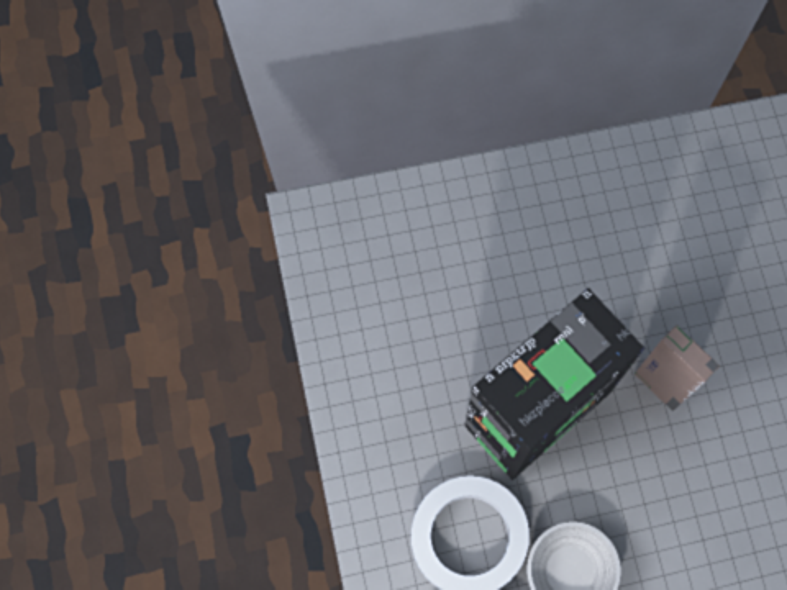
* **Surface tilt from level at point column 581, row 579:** 1°
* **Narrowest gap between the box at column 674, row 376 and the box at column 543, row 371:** 3 centimetres
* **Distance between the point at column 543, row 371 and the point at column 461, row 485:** 19 centimetres
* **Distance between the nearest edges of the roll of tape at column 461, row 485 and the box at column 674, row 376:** 18 centimetres
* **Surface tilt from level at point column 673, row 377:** 90°
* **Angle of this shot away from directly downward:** 17°
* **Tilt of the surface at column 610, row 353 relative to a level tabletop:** 0°
